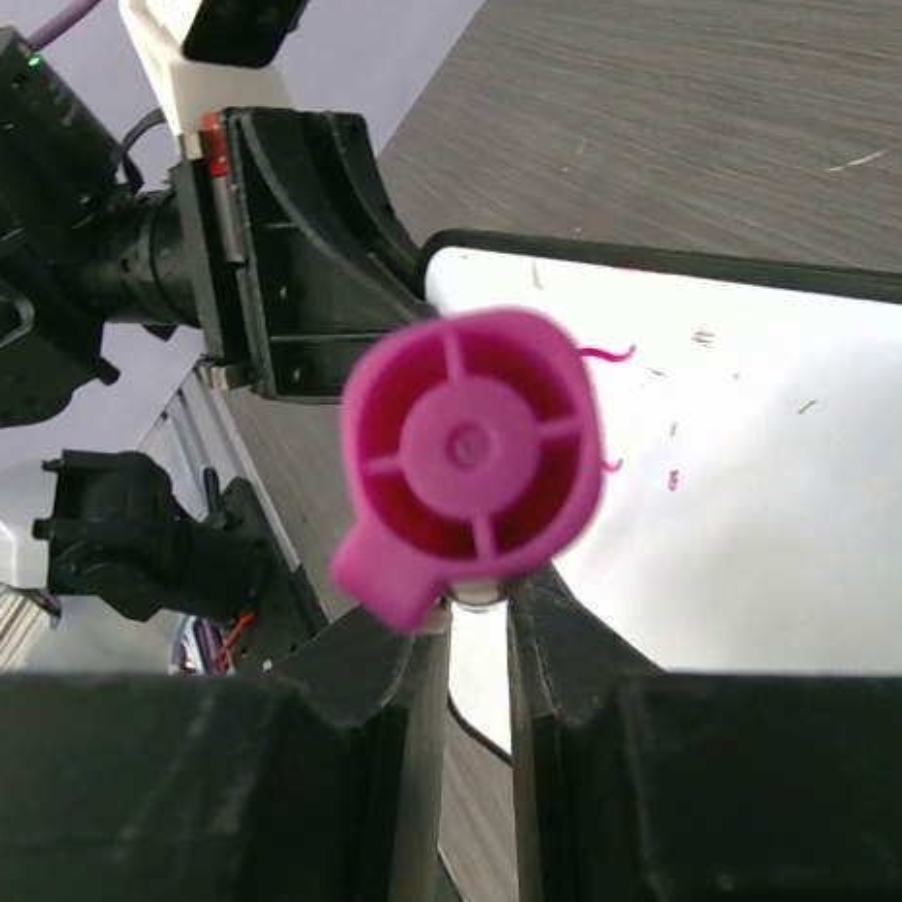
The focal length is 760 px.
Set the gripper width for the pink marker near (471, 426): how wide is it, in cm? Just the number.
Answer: 2.2
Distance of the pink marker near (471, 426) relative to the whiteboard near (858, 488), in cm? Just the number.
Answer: 13.9
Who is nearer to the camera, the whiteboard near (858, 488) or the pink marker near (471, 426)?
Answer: pink marker
